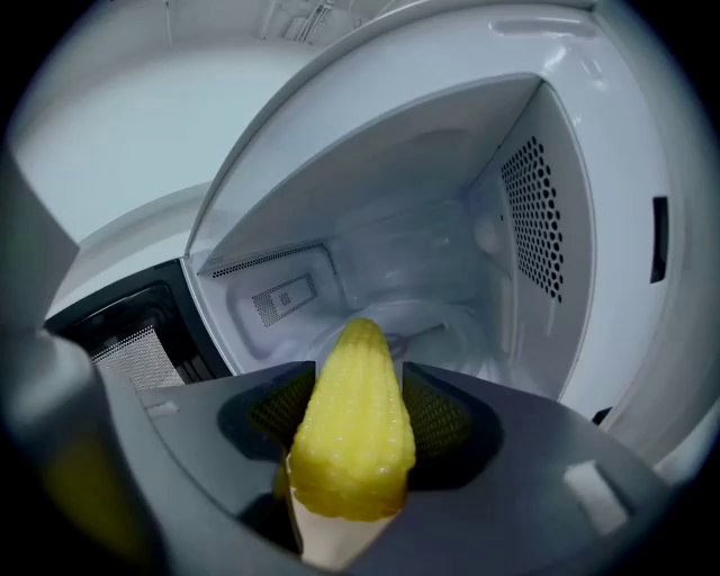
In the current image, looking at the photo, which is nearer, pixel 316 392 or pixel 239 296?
pixel 316 392

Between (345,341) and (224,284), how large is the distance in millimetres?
183

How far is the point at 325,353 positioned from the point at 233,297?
0.16 m

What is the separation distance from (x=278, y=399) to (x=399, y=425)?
0.06 meters

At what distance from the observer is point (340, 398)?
0.07 metres

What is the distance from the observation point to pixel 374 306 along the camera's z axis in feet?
1.22

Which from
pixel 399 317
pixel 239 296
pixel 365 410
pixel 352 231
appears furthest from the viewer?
pixel 352 231

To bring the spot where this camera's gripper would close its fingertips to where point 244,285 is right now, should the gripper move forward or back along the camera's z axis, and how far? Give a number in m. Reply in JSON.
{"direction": "forward", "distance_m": 0.112}

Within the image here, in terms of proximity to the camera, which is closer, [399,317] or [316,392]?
[316,392]

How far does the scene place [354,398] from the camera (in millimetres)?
72

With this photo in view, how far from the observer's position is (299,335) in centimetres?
29.3

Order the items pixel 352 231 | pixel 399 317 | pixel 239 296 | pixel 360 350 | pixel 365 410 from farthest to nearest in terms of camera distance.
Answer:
pixel 352 231 > pixel 399 317 > pixel 239 296 > pixel 360 350 > pixel 365 410

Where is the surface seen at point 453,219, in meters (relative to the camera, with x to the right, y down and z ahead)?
(0.151, -0.102, 0.246)

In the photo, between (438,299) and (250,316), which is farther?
(438,299)

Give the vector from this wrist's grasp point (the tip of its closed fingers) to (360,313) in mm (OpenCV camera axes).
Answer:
(7, 12, 253)

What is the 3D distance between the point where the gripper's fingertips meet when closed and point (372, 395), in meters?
0.04

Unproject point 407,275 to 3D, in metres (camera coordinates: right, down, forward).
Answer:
(0.094, -0.016, 0.332)

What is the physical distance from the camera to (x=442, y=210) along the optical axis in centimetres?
24.9

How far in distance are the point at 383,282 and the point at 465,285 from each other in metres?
0.16

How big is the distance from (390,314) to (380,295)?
70mm

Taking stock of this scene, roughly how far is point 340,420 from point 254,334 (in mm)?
217

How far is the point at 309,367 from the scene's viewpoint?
0.08 metres

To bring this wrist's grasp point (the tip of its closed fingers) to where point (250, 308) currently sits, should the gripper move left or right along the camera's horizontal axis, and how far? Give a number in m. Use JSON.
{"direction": "left", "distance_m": 0.159}

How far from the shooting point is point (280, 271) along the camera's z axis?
0.28 metres

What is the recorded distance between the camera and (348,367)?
0.09m

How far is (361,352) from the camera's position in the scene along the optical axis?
4.01 inches

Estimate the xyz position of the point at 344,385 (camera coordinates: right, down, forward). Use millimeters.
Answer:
(-8, 53, 80)
